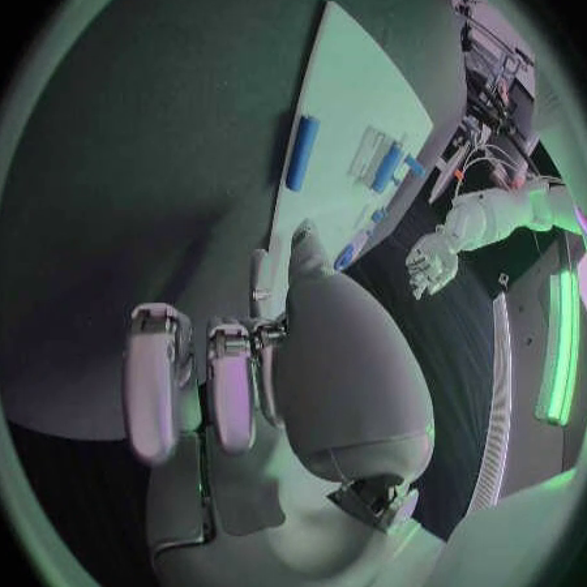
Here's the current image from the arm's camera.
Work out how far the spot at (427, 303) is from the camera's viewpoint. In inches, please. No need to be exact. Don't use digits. fifty-one inches
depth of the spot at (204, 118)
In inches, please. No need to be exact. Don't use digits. three inches
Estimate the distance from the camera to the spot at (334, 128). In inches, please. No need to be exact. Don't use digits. five inches
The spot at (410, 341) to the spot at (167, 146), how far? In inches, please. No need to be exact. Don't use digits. fifty-six inches
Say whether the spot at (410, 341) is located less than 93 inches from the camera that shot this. yes
